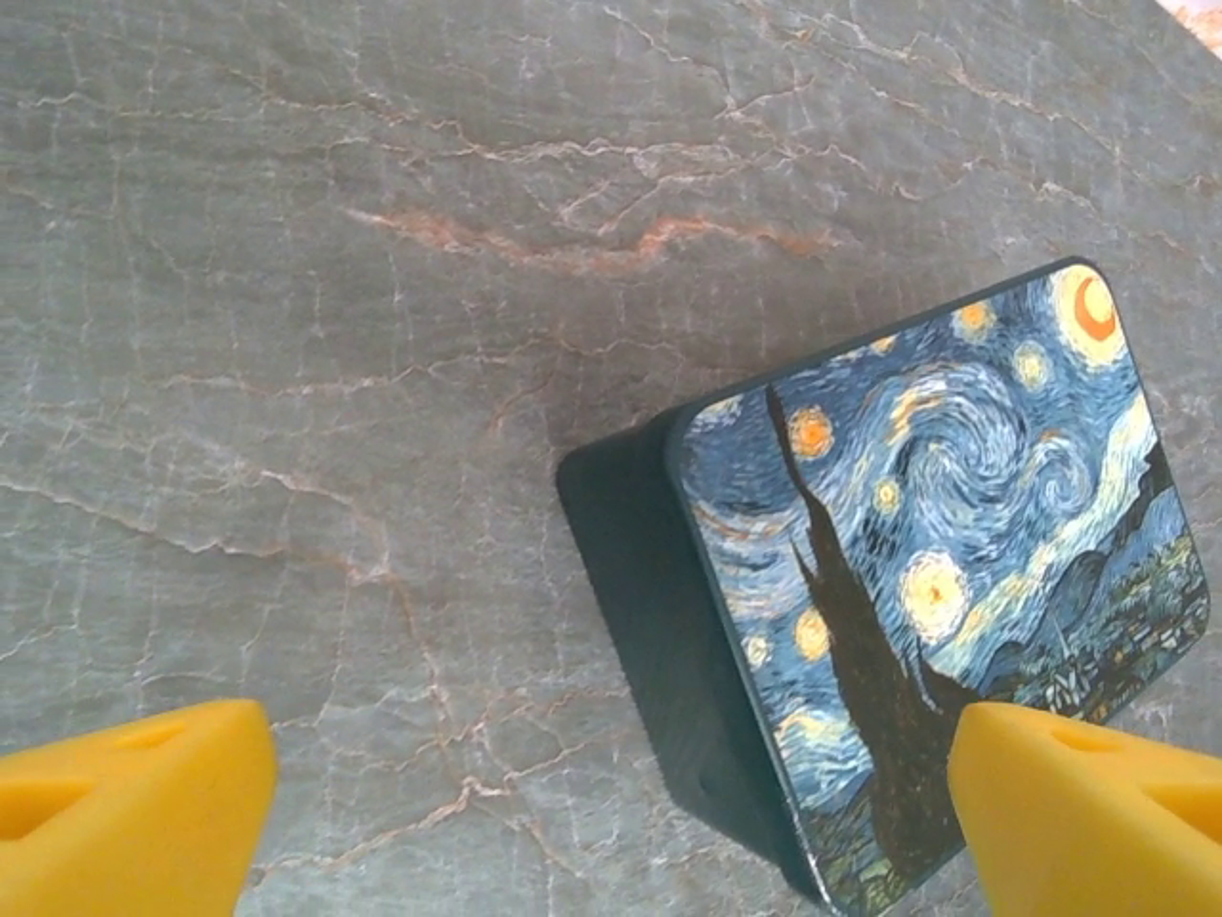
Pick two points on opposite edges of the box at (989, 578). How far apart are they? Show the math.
True size ~ 18.2 cm
Opposite edges: (641, 712), (1181, 505)
Apparent size = sqrt((1181 - 641)**2 + (712 - 505)**2) = 578 px
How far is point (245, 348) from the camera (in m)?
0.200
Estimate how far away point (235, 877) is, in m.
0.087
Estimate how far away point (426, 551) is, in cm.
21.3
